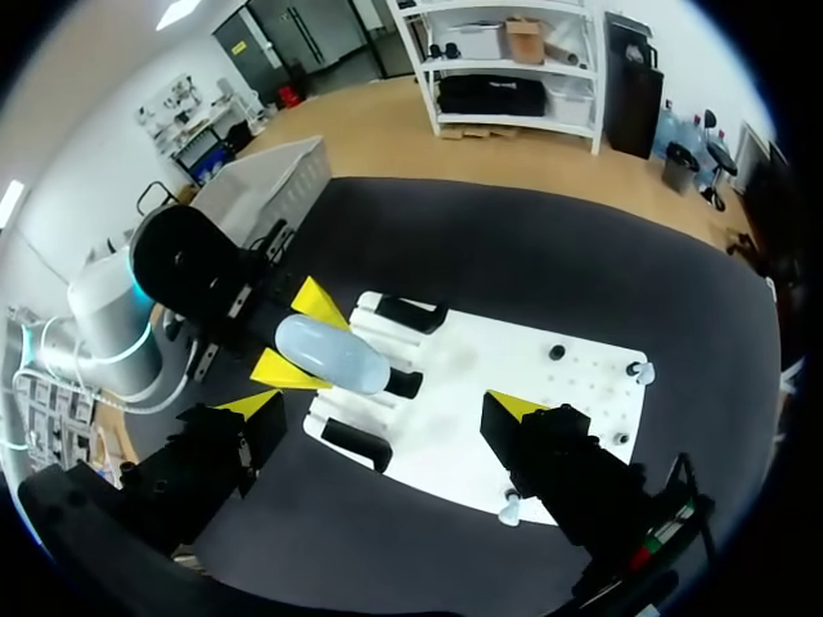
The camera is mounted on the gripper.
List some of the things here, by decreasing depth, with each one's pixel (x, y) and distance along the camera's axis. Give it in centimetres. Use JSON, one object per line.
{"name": "black case", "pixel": [481, 94], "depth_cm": 132.2}
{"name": "white metal shelf", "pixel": [547, 122], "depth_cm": 123.2}
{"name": "white storage bin", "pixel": [250, 194], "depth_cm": 52.4}
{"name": "white perforated board", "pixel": [436, 441], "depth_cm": 19.7}
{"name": "small clear plastic part", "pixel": [508, 516], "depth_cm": 12.8}

